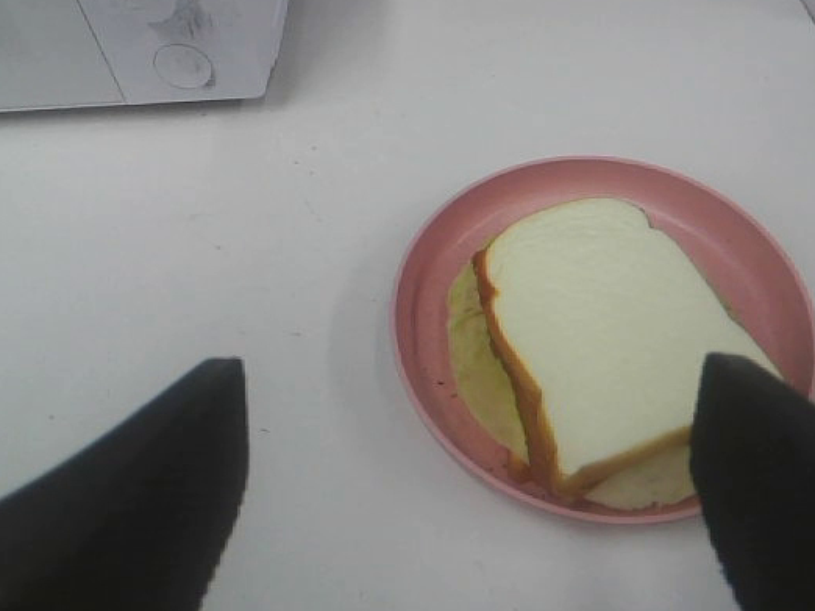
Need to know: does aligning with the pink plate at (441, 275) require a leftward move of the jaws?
yep
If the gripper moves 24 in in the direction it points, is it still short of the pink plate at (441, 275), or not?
nope
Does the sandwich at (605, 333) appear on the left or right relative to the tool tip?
right
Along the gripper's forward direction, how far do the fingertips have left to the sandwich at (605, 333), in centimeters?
roughly 20.6 cm
